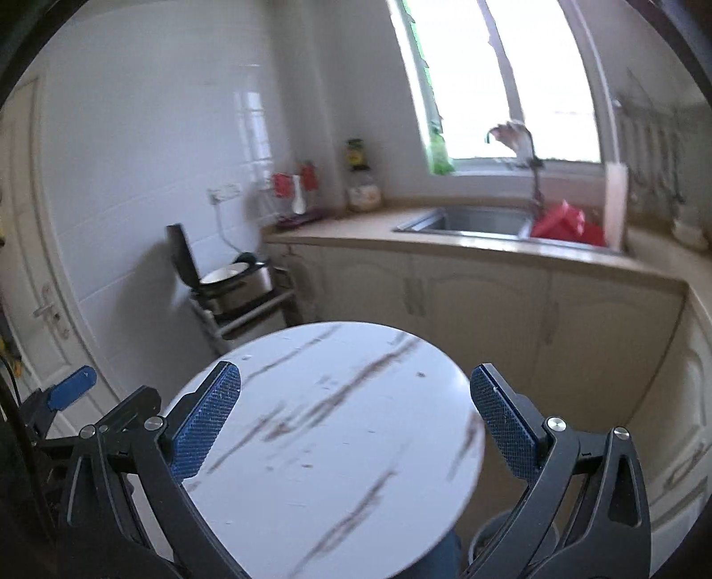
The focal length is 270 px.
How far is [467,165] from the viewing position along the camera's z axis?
3.949ft

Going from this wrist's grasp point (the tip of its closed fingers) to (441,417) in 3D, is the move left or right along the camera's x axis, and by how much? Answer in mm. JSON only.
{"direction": "right", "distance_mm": 133}

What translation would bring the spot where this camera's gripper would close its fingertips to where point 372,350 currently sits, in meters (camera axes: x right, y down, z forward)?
(0.040, 0.091, 0.421)

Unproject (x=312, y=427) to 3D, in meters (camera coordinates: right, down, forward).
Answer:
(-0.064, 0.223, 0.395)

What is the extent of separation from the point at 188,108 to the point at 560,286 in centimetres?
173.9

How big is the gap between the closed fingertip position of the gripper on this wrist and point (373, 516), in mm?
267

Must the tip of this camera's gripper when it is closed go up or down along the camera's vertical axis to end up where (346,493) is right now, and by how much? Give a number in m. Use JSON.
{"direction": "down", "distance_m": 0.228}

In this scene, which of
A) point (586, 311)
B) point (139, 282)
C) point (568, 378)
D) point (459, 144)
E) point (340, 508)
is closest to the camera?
point (340, 508)

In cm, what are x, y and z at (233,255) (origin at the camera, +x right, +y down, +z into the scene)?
(-63.2, -17.1, 136.1)

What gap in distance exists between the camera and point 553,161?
0.908 metres

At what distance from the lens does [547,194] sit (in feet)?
3.084

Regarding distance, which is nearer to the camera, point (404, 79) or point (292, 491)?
point (292, 491)

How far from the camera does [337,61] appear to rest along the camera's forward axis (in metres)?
1.229

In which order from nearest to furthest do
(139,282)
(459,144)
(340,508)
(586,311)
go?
(340,508) → (586,311) → (139,282) → (459,144)

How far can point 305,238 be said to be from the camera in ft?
3.926

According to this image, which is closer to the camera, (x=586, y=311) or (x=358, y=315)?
(x=586, y=311)

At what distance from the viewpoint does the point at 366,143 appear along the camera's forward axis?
4.609 ft

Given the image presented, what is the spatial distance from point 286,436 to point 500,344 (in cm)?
70.0

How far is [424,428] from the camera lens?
356 millimetres

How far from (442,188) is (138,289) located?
1.585 meters

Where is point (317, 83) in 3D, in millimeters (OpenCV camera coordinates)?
(-194, -1160, 1234)

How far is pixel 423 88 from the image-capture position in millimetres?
1122

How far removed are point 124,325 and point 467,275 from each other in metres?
1.467

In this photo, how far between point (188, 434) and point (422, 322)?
3.113ft

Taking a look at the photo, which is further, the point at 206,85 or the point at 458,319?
the point at 206,85

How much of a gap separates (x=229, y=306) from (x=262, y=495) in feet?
2.944

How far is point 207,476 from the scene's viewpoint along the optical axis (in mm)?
314
